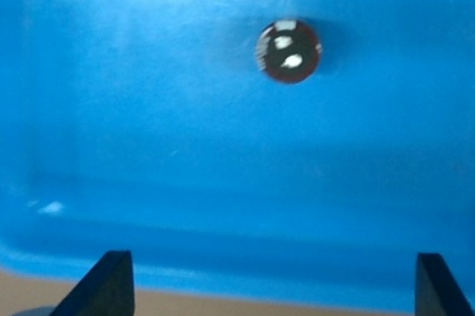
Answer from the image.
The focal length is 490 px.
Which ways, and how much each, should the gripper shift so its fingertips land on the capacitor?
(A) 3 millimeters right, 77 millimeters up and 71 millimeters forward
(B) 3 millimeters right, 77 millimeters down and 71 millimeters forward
(A)
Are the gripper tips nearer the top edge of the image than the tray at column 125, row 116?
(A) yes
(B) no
(B)
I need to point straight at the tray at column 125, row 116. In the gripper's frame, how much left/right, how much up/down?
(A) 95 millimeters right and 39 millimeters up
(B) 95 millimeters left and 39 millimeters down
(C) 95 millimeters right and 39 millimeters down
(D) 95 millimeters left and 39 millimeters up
(D)
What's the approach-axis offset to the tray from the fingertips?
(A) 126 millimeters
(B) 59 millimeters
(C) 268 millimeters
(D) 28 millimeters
(A)
